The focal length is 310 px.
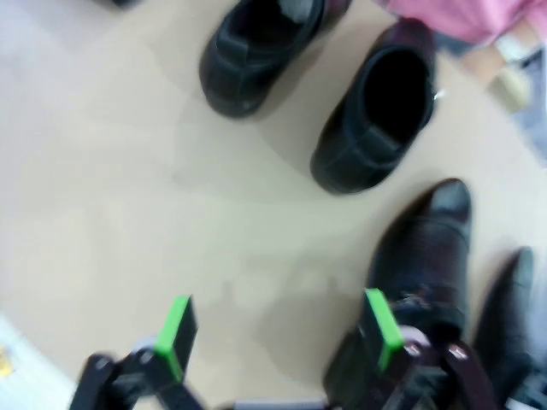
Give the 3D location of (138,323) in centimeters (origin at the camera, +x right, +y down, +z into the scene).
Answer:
(-12.5, 10.5, 25.8)

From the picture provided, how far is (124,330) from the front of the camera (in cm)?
25.5

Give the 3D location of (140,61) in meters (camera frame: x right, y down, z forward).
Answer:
(-0.141, -0.158, 0.284)

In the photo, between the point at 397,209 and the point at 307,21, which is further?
the point at 397,209

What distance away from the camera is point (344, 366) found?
252 millimetres

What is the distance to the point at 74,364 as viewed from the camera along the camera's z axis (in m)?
0.241

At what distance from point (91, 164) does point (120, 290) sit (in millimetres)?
125

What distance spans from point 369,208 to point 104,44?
34.4cm

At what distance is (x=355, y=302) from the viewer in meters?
0.289

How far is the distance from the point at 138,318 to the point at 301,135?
0.236m

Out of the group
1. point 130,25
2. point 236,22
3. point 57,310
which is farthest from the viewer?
point 130,25

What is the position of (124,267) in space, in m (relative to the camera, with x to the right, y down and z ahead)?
(-0.137, 0.053, 0.262)

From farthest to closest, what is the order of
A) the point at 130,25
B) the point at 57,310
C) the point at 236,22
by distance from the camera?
the point at 130,25 → the point at 57,310 → the point at 236,22

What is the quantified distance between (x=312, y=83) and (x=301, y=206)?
0.133m

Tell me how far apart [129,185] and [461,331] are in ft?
1.032

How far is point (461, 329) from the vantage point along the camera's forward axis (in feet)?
0.651

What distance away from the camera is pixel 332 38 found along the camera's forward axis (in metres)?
0.320

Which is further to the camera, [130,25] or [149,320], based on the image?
[130,25]

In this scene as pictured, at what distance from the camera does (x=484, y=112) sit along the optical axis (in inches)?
13.70

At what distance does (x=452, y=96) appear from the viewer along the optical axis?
0.340m

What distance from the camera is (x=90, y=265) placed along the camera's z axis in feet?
0.842

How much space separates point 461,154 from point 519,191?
0.415 feet

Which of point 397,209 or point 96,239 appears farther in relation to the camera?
point 397,209
